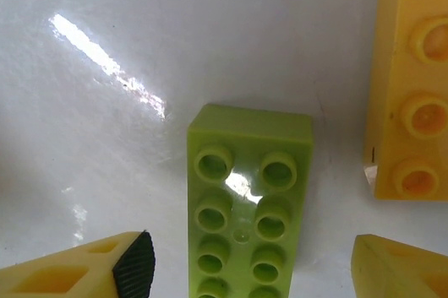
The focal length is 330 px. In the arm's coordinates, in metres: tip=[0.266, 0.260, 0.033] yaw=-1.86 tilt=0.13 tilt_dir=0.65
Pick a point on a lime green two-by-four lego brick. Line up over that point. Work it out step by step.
Lime green two-by-four lego brick: at (248, 235)
Going straight down, the gripper lands at: (251, 247)
Gap right in the image: about -0.001 m
Gap up in the image: about 0.004 m
Image right, in the arm's axes = (cos(yaw), sin(yaw)) = (cos(-1.86), sin(-1.86)) = (-0.285, -0.958)
Image up, in the arm's axes = (-sin(yaw), cos(yaw)) = (0.958, -0.285)
Move = gap right * image right + gap up * image up = -0.001 * (-0.285, -0.958) + 0.004 * (0.958, -0.285) = (0.004, 0.000) m
Goal = tip + move = (0.266, 0.260) + (0.004, 0.000) = (0.270, 0.260) m
Length of the move = sqrt(0.004^2 + 0.000^2) = 0.004 m
Lined up before the move (within 0.02 m)? 0.004 < 0.02, so yes
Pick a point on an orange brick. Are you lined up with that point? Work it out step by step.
Orange brick: at (447, 62)
Going straight down, the gripper lands at: (251, 247)
Gap right in the image: about 0.040 m
Gap up in the image: about 0.054 m
Image right, in the arm's axes = (cos(yaw), sin(yaw)) = (cos(-1.86), sin(-1.86)) = (-0.285, -0.958)
Image up, in the arm's axes = (-sin(yaw), cos(yaw)) = (0.958, -0.285)
Move = gap right * image right + gap up * image up = 0.040 * (-0.285, -0.958) + 0.054 * (0.958, -0.285) = (0.040, -0.054) m
Goal = tip + move = (0.266, 0.260) + (0.040, -0.054) = (0.306, 0.206) m
Length of the move = sqrt(0.040^2 + (-0.054)^2) = 0.067 m
Lined up (within 0.02 m)? 0.067 >= 0.02, so no
